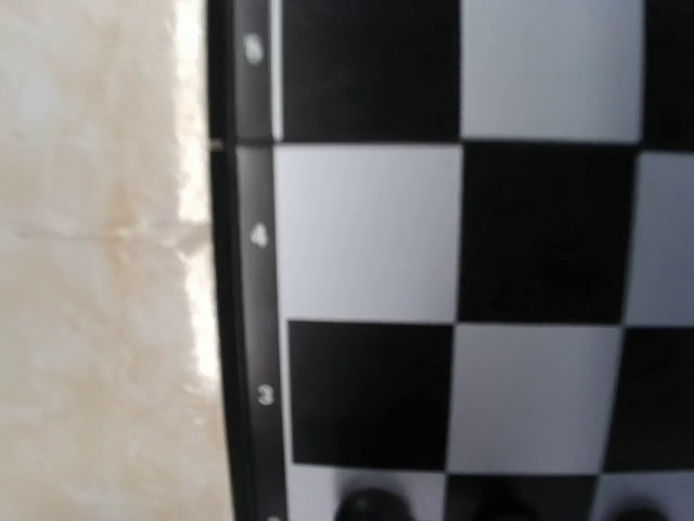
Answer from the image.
Input: Estimate the true distance between point x=123, y=37 and point x=577, y=397. Don't use digits.
Output: Twelve centimetres
Input: I'm wondering how far point x=477, y=116 is from point x=39, y=340. Don't use digits.
Output: Twelve centimetres
Input: Give me the range from the camera to point x=123, y=37. Don't use digits.
Output: Eleven centimetres
Input: What distance is point x=577, y=397 from the camera at? Don't use digits.
Output: Ten centimetres
Input: So how far away from us is point x=586, y=104 in this picture? Don't use digits.
Output: Nine centimetres
